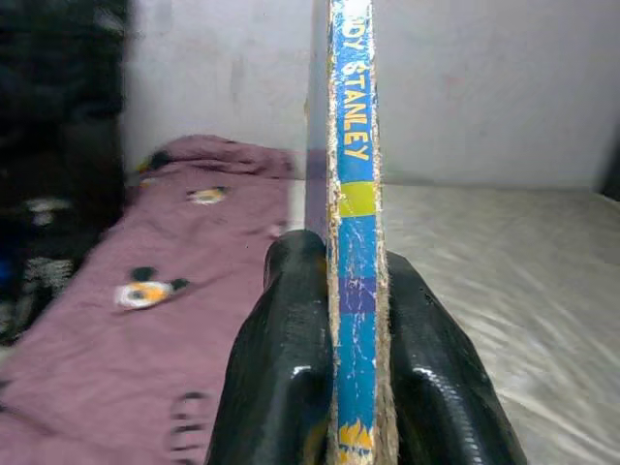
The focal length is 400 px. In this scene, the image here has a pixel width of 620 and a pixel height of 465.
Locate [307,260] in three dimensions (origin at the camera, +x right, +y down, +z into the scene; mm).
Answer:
(-1, 6, 77)

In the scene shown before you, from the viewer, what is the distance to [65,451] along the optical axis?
1.334ft

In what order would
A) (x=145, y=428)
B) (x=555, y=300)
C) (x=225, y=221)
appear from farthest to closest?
(x=225, y=221) → (x=555, y=300) → (x=145, y=428)

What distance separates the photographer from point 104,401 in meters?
0.52

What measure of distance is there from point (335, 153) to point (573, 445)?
662mm

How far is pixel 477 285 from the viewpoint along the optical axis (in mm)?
883

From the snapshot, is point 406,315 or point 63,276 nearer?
point 406,315

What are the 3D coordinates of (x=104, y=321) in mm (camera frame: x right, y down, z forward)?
(-362, 157, 678)

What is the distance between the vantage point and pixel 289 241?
8.7 centimetres

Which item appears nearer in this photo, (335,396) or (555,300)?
(335,396)

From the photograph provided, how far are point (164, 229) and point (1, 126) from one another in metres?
0.44

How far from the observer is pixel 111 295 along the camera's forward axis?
748 mm

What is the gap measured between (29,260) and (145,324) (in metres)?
0.60

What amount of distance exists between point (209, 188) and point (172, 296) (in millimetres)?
534

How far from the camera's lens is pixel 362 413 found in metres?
0.06

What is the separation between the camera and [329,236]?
6.7 centimetres

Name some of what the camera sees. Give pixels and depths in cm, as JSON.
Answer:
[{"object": "book", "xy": [356, 243], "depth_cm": 6.5}]

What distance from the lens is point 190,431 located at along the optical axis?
0.49m
